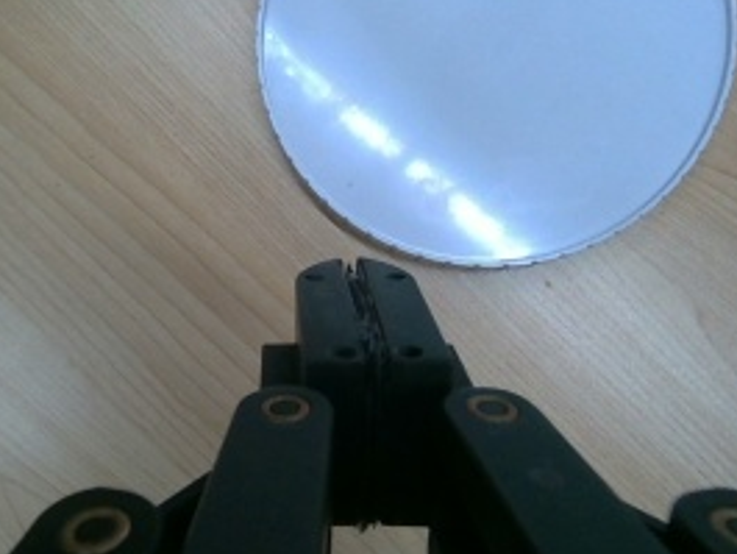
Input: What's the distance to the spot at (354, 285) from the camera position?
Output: Roughly 0.12 m from the viewpoint.
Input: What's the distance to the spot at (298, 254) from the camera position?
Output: Roughly 0.23 m from the viewpoint.
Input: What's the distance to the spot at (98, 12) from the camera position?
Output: Roughly 0.23 m from the viewpoint.
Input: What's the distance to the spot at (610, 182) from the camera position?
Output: Roughly 0.22 m from the viewpoint.
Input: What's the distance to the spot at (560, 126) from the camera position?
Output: Roughly 0.23 m from the viewpoint.
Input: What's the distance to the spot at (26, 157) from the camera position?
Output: Roughly 0.23 m from the viewpoint.
